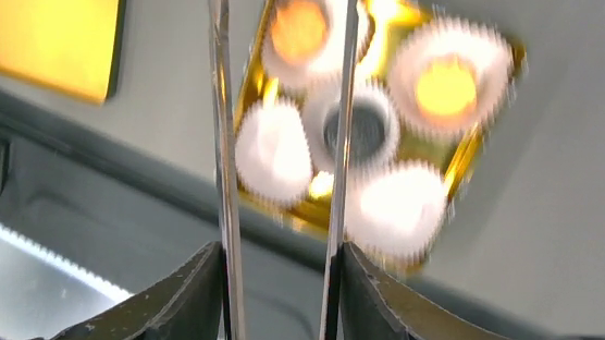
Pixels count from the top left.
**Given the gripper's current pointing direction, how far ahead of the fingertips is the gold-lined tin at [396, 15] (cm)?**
around 19.3 cm

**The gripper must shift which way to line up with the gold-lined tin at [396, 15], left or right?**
right

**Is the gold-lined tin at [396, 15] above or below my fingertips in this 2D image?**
above

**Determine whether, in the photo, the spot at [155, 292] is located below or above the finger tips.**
below

